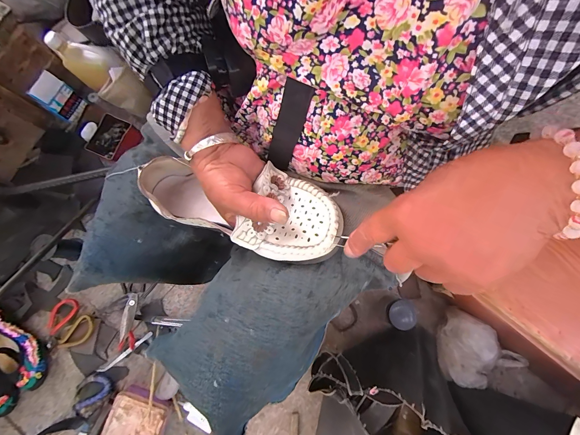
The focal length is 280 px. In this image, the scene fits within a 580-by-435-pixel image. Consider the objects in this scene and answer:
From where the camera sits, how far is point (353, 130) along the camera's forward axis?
241mm

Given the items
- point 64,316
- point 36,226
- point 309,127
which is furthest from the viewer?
point 36,226

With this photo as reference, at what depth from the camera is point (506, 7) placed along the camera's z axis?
5.62 inches

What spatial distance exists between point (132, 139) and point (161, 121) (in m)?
0.508

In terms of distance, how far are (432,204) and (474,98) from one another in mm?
68

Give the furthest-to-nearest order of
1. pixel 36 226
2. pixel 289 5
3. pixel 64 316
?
pixel 36 226
pixel 64 316
pixel 289 5

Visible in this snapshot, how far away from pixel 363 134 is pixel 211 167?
0.467 feet

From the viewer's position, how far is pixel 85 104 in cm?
66.3

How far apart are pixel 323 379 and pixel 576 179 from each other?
45.1 centimetres

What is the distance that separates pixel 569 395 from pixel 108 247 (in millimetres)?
1001

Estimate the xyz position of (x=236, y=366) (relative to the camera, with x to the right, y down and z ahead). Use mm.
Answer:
(-48, 134, 248)

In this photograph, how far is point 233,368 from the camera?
0.247 metres

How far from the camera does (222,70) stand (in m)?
0.263

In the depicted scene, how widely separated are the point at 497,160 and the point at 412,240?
0.067 m

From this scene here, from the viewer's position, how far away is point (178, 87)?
0.246 m

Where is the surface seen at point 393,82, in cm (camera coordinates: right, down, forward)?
(7.2, -9.4, 19.2)

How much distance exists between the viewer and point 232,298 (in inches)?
10.97

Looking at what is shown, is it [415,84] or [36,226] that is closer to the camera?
[415,84]

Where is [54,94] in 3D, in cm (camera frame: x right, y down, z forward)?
(-49.6, -25.9, 58.1)

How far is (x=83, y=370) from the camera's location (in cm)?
64.1

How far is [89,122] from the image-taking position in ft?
2.066

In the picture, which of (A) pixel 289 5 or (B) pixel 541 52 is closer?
(B) pixel 541 52

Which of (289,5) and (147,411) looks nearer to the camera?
(289,5)
